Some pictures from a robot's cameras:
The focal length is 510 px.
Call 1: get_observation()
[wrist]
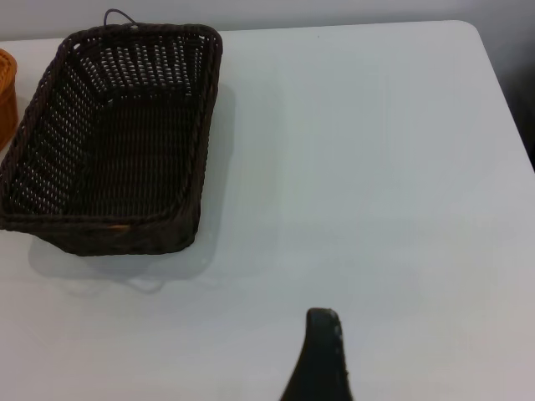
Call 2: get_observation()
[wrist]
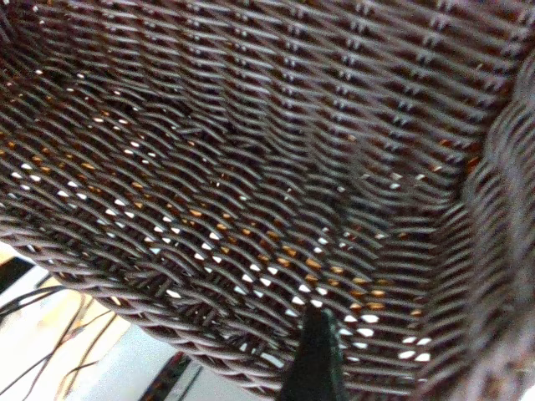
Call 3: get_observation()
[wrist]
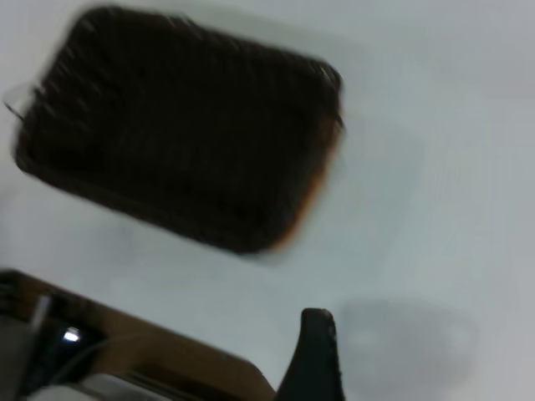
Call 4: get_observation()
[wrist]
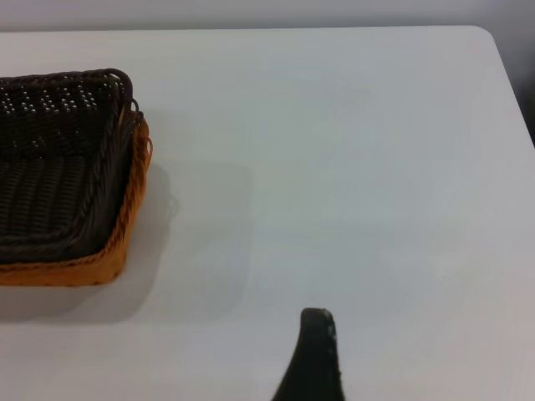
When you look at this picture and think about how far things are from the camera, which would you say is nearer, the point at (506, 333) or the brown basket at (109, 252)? point at (506, 333)
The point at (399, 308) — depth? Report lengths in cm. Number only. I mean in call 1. 49.2
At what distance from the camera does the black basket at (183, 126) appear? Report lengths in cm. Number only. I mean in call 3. 60.6
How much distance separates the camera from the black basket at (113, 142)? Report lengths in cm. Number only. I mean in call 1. 62.0
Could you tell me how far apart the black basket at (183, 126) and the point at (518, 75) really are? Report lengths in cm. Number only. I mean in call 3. 38.8
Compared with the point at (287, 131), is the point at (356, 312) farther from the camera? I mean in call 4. no
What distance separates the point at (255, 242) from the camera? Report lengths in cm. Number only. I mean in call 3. 45.9
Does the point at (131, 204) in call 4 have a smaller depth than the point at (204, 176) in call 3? yes
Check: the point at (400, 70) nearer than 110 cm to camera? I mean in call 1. yes
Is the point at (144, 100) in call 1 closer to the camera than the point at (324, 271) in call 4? no
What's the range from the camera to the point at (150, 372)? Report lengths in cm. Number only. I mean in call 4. 46.7
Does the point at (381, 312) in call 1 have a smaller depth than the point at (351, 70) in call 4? yes
